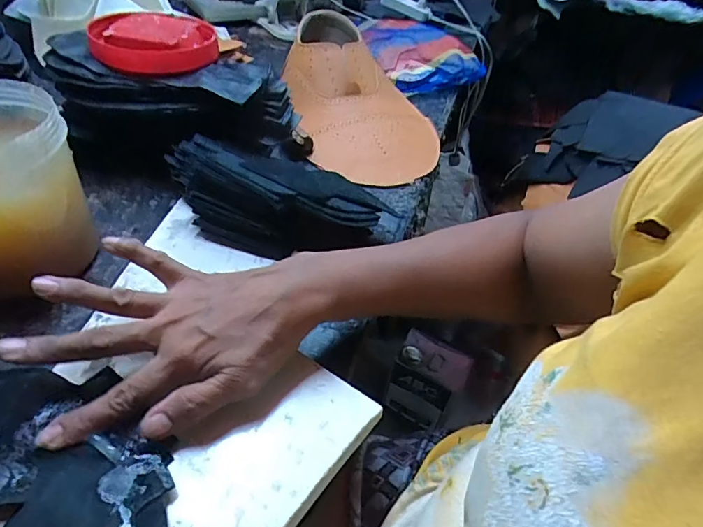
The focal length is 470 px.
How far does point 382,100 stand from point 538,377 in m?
0.488

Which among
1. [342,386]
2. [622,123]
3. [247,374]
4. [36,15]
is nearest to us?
[247,374]

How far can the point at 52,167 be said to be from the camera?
33.4cm

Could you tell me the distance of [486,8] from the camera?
3.596 ft

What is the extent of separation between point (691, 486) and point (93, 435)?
280 mm

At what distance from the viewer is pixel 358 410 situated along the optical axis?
0.296 meters

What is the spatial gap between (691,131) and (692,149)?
0.053 ft

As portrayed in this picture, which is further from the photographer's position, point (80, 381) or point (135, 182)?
point (135, 182)

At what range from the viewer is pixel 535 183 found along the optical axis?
3.181ft

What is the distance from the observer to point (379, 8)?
0.910 metres

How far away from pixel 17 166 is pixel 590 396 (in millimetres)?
355

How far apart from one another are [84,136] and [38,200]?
0.556 ft

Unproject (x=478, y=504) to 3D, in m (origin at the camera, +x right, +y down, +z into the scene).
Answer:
(0.050, 0.095, 0.183)

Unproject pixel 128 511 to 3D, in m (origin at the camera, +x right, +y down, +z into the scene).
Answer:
(-0.113, 0.125, 0.236)

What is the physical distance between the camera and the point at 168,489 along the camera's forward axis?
9.73 inches

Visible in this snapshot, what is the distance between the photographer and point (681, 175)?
213mm

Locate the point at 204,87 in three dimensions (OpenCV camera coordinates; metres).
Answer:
(-0.137, -0.163, 0.433)

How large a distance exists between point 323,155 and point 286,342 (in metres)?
0.318

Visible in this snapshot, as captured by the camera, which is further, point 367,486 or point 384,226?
point 384,226

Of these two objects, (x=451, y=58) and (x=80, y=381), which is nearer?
(x=80, y=381)

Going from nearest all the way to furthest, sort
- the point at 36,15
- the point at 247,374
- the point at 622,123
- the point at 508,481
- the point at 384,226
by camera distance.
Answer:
the point at 508,481
the point at 247,374
the point at 384,226
the point at 36,15
the point at 622,123

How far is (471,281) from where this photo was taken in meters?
0.344

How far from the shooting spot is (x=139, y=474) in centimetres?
25.1
